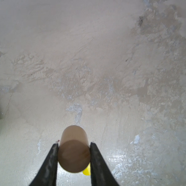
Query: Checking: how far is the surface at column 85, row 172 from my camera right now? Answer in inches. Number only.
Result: 7.3
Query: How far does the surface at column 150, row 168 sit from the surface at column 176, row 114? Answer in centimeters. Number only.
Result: 10.2
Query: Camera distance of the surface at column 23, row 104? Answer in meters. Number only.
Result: 0.199
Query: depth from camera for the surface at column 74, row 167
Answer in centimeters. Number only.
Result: 8.8
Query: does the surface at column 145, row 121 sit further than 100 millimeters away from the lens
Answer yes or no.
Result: Yes
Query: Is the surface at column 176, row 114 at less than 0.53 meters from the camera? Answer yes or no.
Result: Yes
